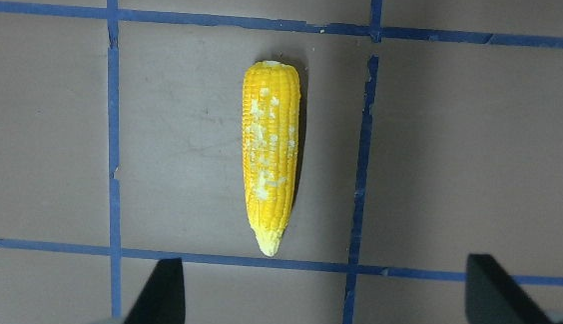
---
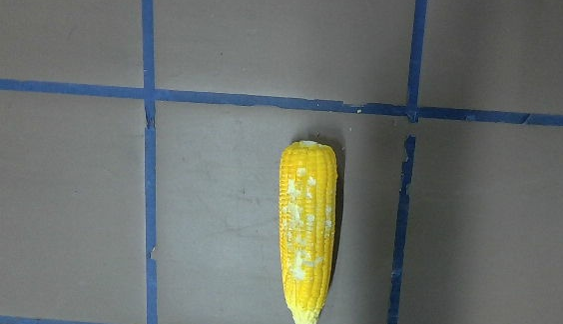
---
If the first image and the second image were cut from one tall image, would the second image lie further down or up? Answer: Up.
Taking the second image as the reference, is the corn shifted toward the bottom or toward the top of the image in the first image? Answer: Toward the top.
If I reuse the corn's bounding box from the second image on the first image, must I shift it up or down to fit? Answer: Up.
